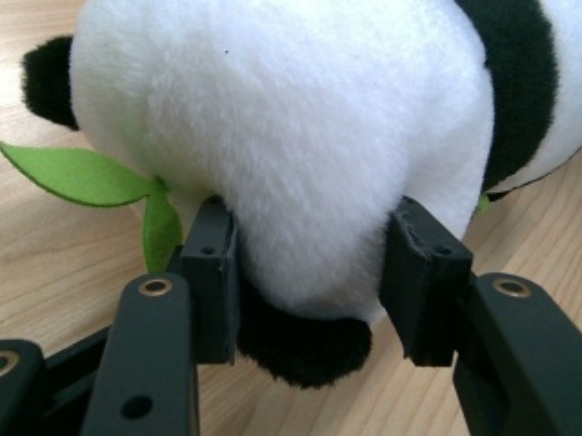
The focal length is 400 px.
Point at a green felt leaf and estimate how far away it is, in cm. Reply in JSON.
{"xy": [160, 218], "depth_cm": 11.0}
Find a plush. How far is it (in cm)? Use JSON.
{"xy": [311, 108], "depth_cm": 8.1}
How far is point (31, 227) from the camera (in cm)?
15.0
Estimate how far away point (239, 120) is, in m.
0.083
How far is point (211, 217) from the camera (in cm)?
8.8
